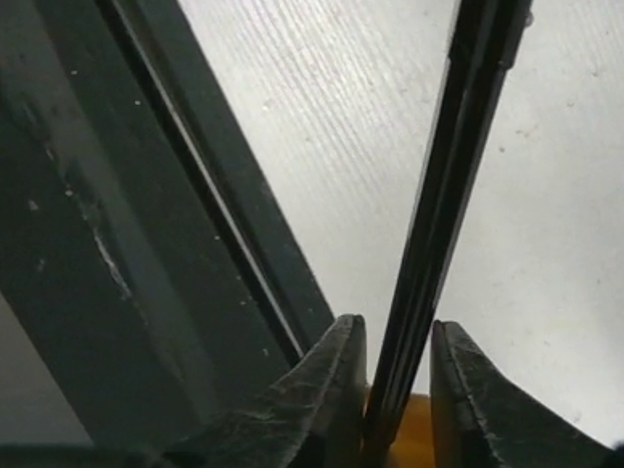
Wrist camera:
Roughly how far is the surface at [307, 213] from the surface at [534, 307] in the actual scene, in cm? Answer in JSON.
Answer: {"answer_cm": 12}
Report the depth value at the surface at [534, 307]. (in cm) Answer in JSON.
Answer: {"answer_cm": 33}
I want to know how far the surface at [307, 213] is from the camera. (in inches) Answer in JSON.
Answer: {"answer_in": 14}
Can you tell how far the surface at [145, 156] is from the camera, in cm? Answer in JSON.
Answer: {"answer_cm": 37}
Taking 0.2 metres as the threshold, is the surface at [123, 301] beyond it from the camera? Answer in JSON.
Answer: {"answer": true}
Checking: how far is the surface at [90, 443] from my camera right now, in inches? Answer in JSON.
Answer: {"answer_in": 17}
